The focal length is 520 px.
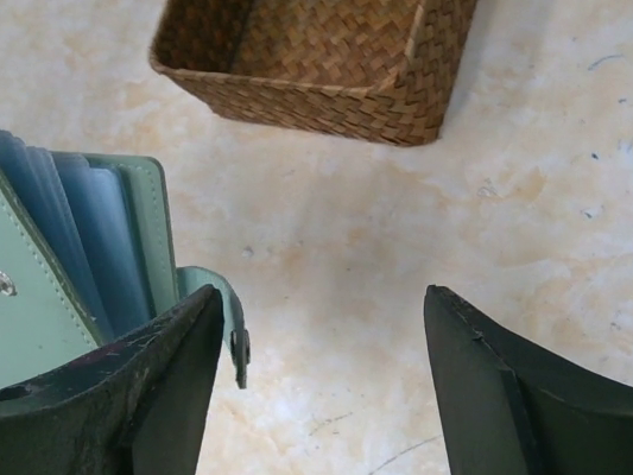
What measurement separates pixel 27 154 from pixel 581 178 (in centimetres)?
26.7

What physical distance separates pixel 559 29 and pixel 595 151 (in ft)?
0.271

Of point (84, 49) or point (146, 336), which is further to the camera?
point (84, 49)

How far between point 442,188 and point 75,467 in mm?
280

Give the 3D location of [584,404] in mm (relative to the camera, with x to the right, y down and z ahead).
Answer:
(33, 21, 62)

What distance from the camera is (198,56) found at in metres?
0.386

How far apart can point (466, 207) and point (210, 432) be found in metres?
0.229

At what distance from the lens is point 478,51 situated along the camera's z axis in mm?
324

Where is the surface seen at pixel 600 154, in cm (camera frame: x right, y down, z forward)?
(15.9, -4.6, 27.8)

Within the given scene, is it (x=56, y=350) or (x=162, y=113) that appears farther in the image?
(x=162, y=113)

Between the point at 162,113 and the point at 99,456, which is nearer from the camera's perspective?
the point at 99,456

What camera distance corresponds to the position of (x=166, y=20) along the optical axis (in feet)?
1.155

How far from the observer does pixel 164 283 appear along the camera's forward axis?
166 mm

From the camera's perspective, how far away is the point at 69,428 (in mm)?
63

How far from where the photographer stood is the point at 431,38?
27.3cm

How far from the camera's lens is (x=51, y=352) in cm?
16.1

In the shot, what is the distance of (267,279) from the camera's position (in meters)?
0.362
